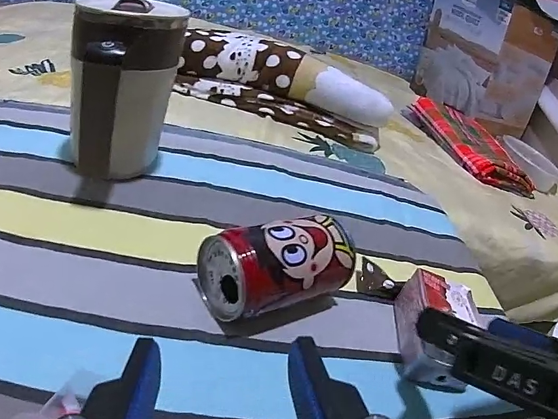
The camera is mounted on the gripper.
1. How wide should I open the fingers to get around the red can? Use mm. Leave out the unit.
45
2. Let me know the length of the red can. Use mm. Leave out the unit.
94
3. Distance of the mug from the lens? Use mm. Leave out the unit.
235
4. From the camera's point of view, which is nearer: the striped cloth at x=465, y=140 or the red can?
red can
